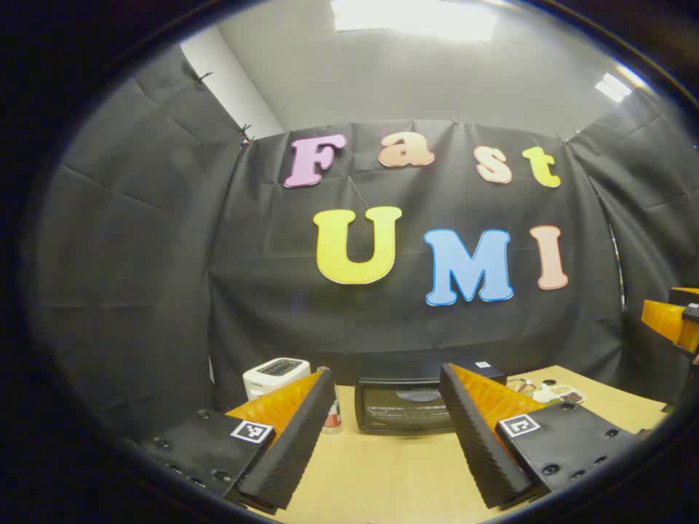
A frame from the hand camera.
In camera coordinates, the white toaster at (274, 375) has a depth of 56.3 cm.
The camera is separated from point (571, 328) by 64.2 cm.
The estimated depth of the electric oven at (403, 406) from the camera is 44.2 cm.
